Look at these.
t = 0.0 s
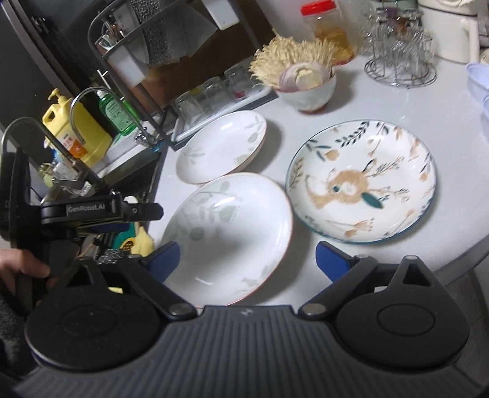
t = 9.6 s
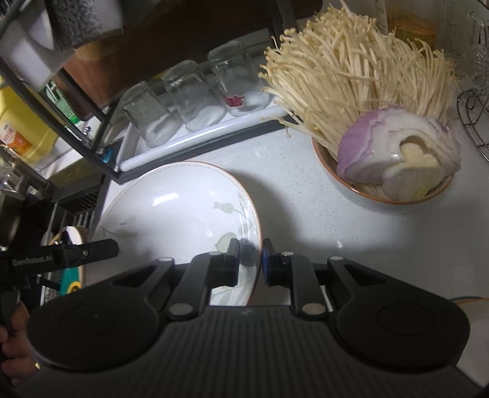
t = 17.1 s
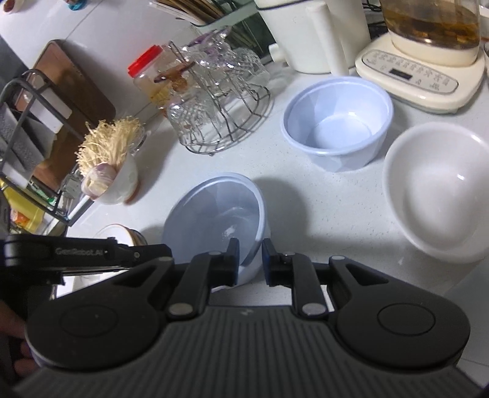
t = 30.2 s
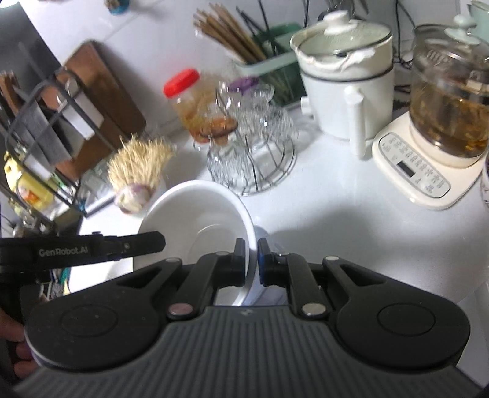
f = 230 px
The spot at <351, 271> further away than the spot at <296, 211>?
No.
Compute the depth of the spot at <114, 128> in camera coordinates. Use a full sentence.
The estimated depth of the spot at <114, 128> from the camera is 473 millimeters.
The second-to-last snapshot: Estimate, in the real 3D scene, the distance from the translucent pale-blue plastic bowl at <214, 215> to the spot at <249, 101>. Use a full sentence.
The vector from the translucent pale-blue plastic bowl at <214, 215> to the spot at <249, 101> has a length of 205 millimeters.
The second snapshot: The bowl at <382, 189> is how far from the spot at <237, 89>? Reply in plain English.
Straight-line distance, the spot at <237, 89> to the bowl at <382, 189>: 209 millimeters.
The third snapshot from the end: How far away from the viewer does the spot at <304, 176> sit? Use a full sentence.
The spot at <304, 176> appears at a camera distance of 216 millimeters.
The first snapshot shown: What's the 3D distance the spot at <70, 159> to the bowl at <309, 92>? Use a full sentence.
The direct distance between the spot at <70, 159> and the bowl at <309, 92> works out to 735 millimeters.
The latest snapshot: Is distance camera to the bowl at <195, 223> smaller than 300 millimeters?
Yes.
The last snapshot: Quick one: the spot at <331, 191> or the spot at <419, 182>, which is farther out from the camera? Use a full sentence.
Of the spot at <419, 182> and the spot at <331, 191>, the more remote from the camera is the spot at <331, 191>.
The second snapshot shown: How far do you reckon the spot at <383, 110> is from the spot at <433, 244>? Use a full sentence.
The 3D distance between the spot at <383, 110> and the spot at <433, 244> comes to 127 millimeters.
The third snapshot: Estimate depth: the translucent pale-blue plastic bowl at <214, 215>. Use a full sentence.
From the lens, the translucent pale-blue plastic bowl at <214, 215> is about 214 millimeters away.
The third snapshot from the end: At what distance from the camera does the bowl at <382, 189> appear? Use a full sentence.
Relative to the camera, the bowl at <382, 189> sits at a depth of 117 millimeters.
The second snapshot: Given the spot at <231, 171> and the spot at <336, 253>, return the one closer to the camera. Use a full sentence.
Comparing the spot at <231, 171> with the spot at <336, 253>, the nearer to the camera is the spot at <336, 253>.
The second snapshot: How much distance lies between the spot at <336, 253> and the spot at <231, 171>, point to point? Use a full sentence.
The direct distance between the spot at <336, 253> and the spot at <231, 171> works out to 139 millimeters.
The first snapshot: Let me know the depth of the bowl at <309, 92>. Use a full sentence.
The distance between the lens and the bowl at <309, 92> is 322 millimeters.
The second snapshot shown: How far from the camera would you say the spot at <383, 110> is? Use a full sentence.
The range from the camera to the spot at <383, 110> is 108 millimeters.
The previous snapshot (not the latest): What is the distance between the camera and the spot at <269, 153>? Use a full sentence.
The estimated depth of the spot at <269, 153> from the camera is 277 millimeters.
